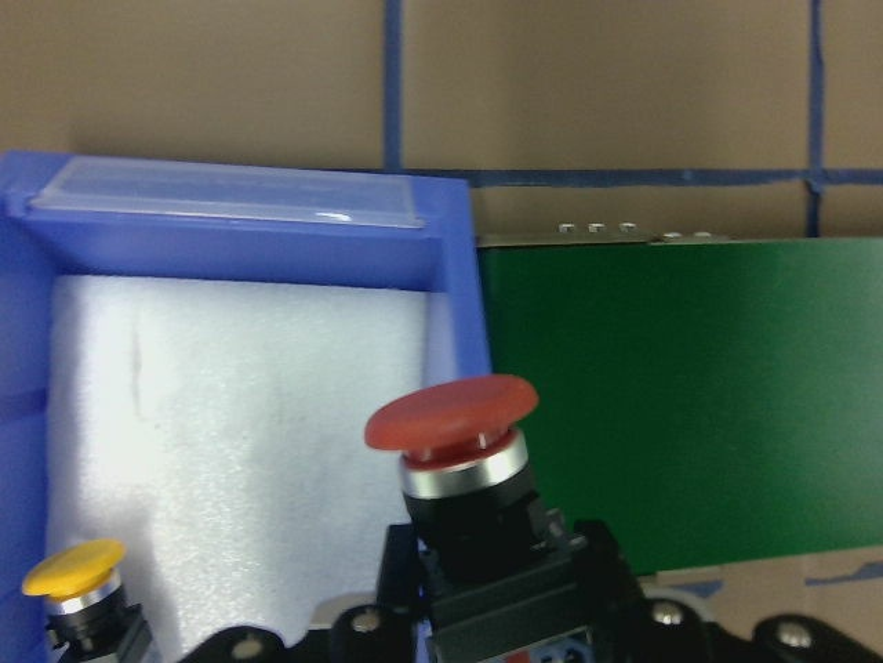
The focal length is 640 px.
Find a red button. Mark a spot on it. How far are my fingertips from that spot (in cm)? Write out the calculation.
Where the fingertips would meet: pixel (494, 563), depth ≈ 16.0 cm
Red button: pixel (451, 420), depth ≈ 13.7 cm
Ahead = object depth - fingertip depth = 13.7 - 16.0 = -2.3 cm
Right of the fingertips ≈ -1.1 cm
Down from the fingertips ≈ -3.9 cm
Total distance = √(ahead² + right² + down²) = √((-2.3)² + (-1.1)² + (-3.9)²) = 4.7 cm
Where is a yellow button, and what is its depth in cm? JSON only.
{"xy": [65, 576], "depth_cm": 26.1}
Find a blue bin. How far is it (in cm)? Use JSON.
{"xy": [77, 214], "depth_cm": 26.0}
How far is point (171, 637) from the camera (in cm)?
30.2
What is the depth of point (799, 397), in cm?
30.0
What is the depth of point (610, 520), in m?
0.286
